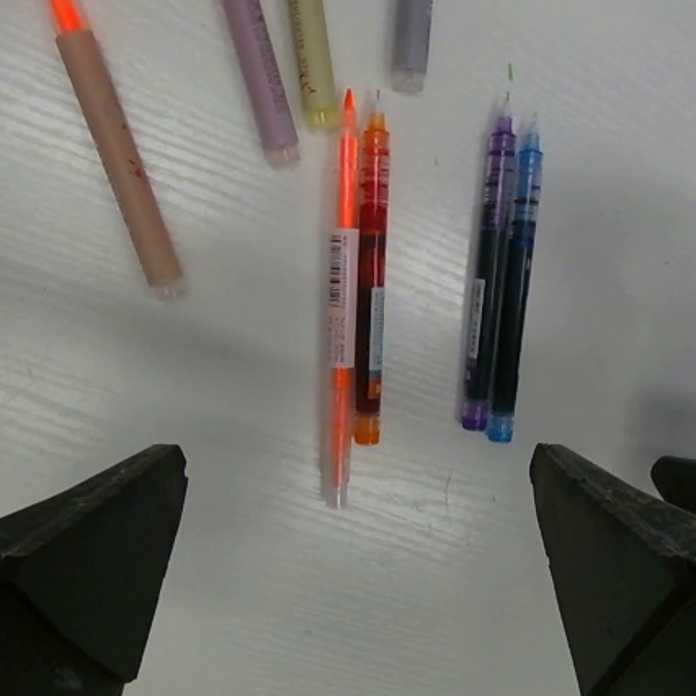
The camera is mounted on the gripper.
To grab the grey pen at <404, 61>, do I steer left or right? Right.
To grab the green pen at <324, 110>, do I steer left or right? Left.
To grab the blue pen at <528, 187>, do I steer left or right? Right.
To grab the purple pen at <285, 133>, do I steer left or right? Left.
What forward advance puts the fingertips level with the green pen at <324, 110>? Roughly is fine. Around 12 centimeters.
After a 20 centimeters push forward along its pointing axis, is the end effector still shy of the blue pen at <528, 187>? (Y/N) N.
